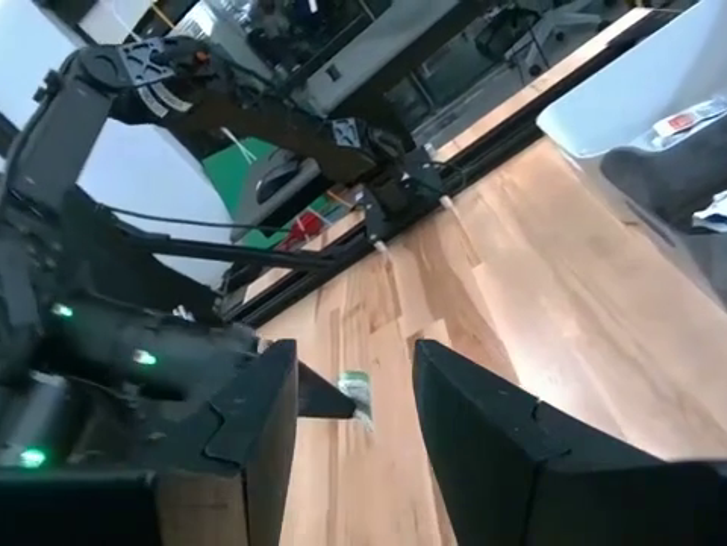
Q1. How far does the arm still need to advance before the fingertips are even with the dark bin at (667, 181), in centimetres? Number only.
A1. 26.8

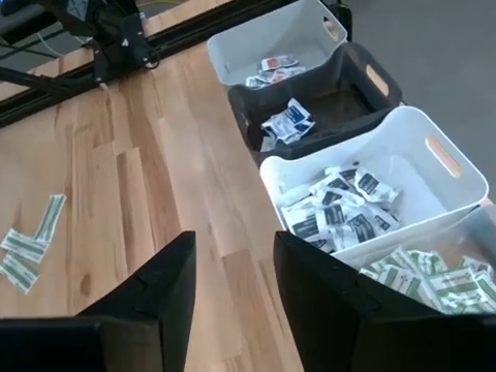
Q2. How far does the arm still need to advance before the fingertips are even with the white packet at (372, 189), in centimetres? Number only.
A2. 28.1

